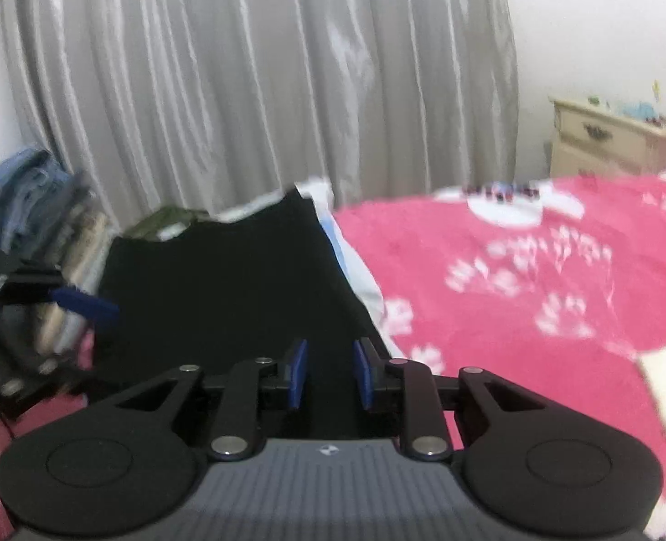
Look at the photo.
Work out how far point (241, 418) is from the camera's viewpoint. [meters] Number only.
Answer:
0.066
Report the depth value at the pink blanket at (529, 276). [meters] Number only.
Answer:
0.301
how far point (257, 184) from the pink blanket at (529, 276)
[meters] Number only.
Answer:
1.032
Is point (368, 147) nearer than 0.5m to the camera or not?
Answer:
no
Is point (438, 384) at a shallower depth than point (487, 267)?
Answer:
yes
Hey, which is nearer the camera, point (503, 226) or point (262, 469)?
Answer:
point (262, 469)
depth of point (257, 184)
[meters] Number only.
Answer:
1.166
